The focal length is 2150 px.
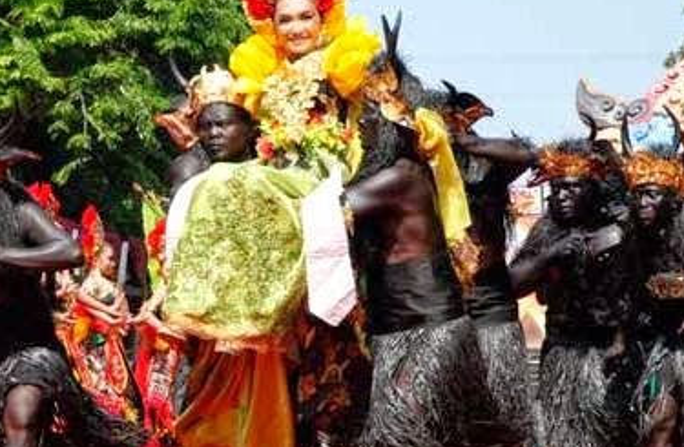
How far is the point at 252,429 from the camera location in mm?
9015

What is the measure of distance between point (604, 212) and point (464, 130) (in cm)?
163

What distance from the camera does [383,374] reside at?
8708mm

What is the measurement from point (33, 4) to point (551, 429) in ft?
109

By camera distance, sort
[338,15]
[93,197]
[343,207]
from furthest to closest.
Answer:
[93,197] → [338,15] → [343,207]

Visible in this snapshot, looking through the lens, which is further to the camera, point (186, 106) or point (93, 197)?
point (93, 197)

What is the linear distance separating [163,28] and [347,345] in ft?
117

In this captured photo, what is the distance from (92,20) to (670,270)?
34608 millimetres

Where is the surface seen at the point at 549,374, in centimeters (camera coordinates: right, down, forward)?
(105, 76, 1078)

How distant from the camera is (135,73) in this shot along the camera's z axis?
4404cm

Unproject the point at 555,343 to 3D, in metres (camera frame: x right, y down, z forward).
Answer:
(1.08, 0.61, 10.90)

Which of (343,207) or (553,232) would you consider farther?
(553,232)

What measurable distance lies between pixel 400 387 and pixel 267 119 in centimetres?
177

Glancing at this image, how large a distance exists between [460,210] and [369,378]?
2.64 ft

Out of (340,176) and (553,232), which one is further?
(553,232)

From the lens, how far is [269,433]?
9.03 m

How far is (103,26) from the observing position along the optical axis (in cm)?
4366

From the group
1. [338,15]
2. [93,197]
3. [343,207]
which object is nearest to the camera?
[343,207]

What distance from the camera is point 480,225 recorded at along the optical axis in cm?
1003

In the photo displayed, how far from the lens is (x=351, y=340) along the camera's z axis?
9.16 metres

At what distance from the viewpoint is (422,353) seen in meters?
8.68

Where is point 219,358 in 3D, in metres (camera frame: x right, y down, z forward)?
(-0.52, 0.57, 9.07)

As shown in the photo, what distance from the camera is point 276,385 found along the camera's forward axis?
29.7 feet
